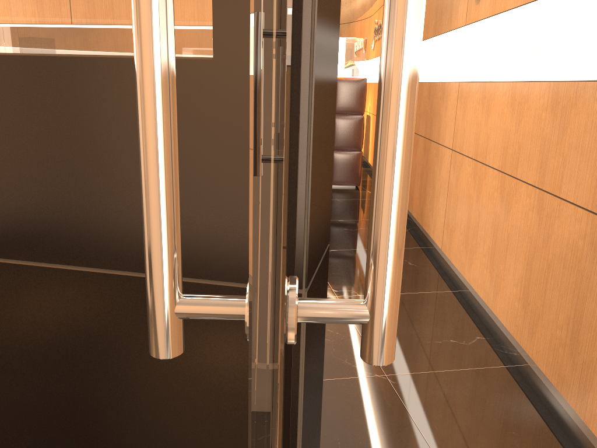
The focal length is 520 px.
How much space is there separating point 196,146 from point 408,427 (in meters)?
1.63

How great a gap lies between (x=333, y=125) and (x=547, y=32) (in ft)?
5.60

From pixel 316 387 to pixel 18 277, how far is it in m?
0.89

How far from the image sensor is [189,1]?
1.10 metres

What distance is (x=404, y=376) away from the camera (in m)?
2.60

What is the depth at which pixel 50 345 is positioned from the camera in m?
1.40

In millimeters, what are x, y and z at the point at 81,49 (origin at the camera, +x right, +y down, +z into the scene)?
(-493, -396, 1173)

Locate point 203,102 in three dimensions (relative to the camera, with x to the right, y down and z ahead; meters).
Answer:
(-0.21, -0.27, 1.14)

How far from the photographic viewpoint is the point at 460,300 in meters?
3.55

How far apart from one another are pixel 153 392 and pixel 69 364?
25 cm

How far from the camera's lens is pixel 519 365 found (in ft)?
8.96

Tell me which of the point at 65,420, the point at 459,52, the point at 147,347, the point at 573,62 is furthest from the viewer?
the point at 459,52

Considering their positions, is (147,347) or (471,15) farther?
(471,15)

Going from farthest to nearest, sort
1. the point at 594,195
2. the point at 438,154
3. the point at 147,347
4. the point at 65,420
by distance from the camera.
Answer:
the point at 438,154 > the point at 594,195 > the point at 65,420 > the point at 147,347

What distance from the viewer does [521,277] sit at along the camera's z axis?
2.74 metres

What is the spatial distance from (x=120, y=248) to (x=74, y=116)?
13.1 inches

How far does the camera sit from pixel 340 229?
5190 mm

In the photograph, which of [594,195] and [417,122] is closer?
[594,195]

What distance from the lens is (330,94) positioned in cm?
136

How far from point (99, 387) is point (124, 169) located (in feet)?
2.01

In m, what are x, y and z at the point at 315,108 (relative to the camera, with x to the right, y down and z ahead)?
(0.04, -0.25, 1.13)

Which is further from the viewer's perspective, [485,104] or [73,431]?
[485,104]

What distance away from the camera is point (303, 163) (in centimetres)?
114
